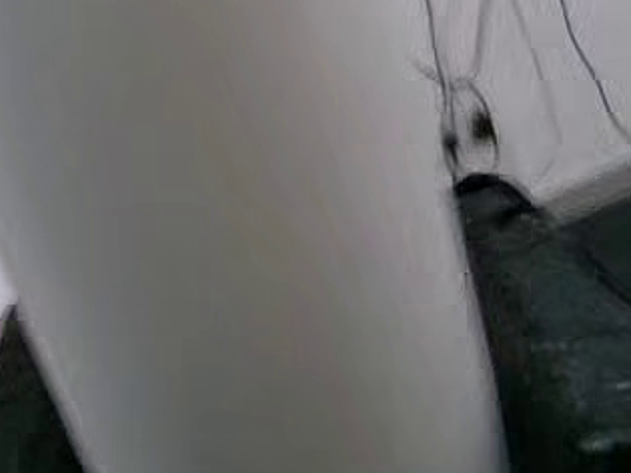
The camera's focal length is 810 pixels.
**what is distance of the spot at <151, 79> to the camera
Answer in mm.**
60

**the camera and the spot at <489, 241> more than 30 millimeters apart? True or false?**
True.

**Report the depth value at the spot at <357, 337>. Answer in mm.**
59

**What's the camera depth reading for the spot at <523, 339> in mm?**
66

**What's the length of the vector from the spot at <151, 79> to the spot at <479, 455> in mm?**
38

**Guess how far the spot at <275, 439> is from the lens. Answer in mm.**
58

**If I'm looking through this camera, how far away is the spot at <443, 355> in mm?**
64

